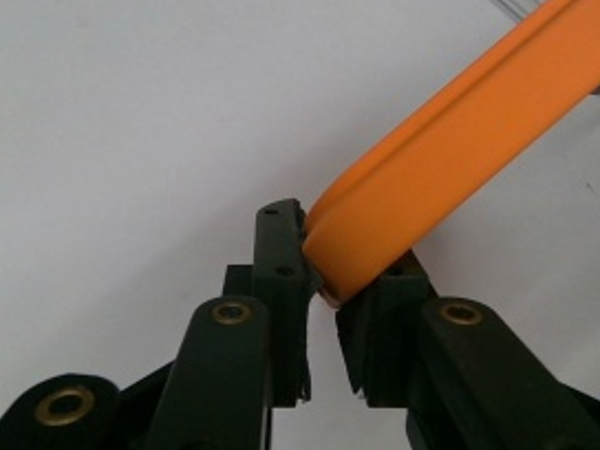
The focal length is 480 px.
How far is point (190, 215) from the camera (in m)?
0.228
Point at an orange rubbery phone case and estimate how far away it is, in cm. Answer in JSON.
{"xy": [418, 175], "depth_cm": 8.9}
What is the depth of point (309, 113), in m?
0.245
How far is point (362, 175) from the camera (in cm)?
9.4
